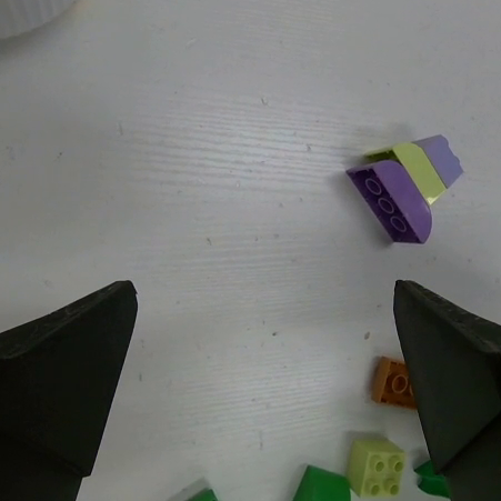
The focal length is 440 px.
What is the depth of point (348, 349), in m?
0.301
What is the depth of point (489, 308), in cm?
35.0
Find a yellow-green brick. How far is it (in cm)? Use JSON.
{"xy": [376, 467], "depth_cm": 29.0}
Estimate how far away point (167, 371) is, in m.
0.255
